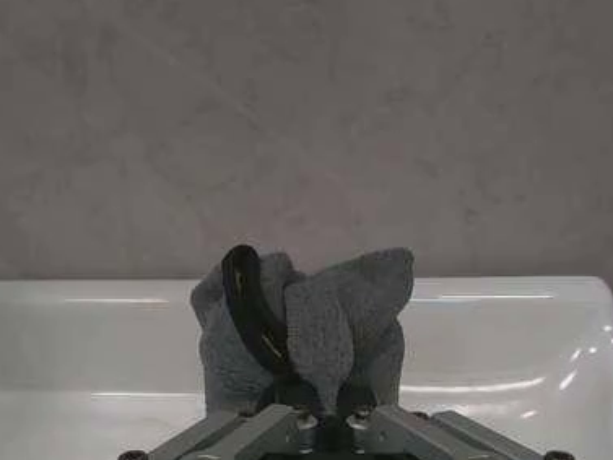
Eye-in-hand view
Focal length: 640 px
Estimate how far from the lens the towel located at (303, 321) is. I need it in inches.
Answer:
I'd say 7.9 in.
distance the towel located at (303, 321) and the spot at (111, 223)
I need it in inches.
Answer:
I'd say 8.5 in.
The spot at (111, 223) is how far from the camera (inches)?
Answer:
Approximately 14.9 in.
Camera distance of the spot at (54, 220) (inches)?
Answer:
Depth: 14.9 in.
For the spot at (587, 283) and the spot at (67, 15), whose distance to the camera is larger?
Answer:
The spot at (587, 283) is deeper.
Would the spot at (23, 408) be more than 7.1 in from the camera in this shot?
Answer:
yes
